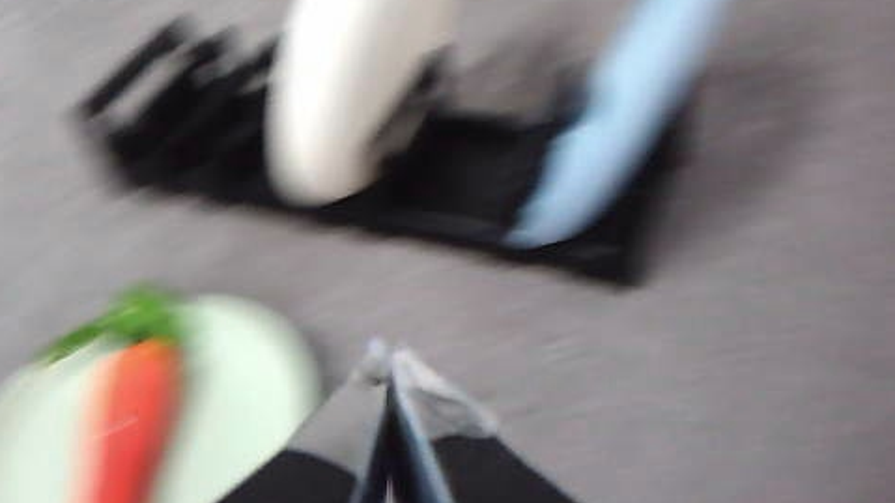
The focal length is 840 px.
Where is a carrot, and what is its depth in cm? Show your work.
Pixel: (139, 393)
Endpoints: (89, 427), (165, 446)
Size in the image = √((165 − 89)² + (446 − 427)²) = 78 px
True size ≈ 4.1 cm
Distance from the camera = focal length × true size ÷ size in the image = 840 × 4.1 ÷ 78 = 44.2 cm
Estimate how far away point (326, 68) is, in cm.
42.7
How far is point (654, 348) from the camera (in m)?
0.450
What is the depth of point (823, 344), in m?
0.432
